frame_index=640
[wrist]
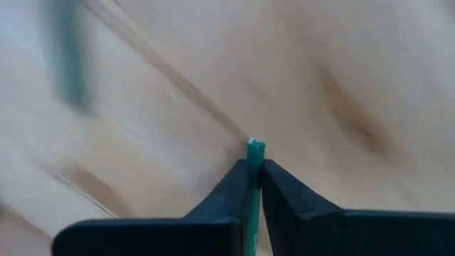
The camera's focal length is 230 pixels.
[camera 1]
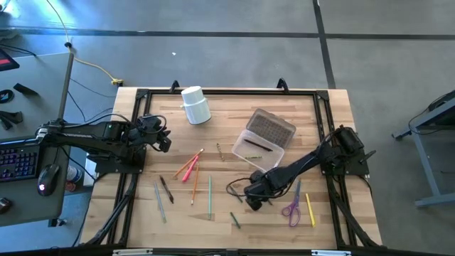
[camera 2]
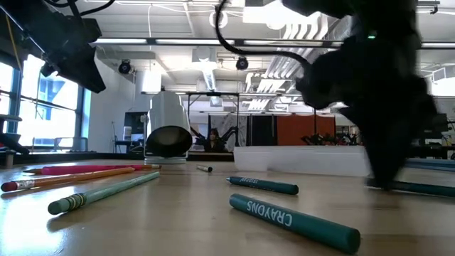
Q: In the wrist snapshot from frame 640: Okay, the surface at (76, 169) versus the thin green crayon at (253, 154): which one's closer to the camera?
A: thin green crayon at (253, 154)
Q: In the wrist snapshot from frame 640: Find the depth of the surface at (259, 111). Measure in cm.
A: 11
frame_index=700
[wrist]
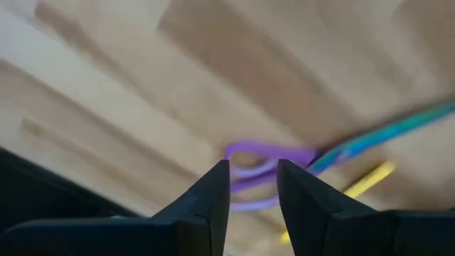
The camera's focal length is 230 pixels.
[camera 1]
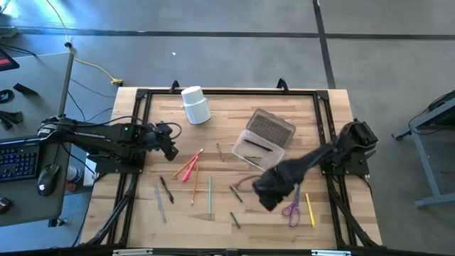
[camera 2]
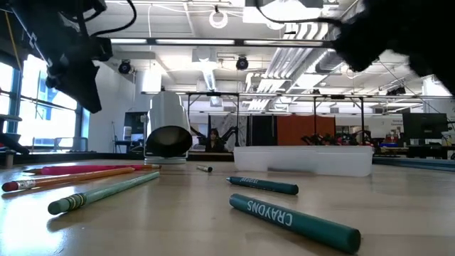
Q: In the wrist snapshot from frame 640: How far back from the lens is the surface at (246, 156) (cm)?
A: 11
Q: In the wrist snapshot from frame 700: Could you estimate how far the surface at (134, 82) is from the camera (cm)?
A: 17
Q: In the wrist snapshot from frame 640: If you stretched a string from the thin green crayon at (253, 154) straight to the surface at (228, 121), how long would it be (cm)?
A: 2
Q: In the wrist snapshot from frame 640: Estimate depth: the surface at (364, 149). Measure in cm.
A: 11
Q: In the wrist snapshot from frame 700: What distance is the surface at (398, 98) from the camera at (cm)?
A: 16
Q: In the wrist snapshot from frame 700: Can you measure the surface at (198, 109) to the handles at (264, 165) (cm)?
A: 7
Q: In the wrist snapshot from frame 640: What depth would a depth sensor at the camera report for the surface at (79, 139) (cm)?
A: 12
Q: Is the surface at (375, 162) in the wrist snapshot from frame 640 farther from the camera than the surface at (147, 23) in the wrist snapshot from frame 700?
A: No.
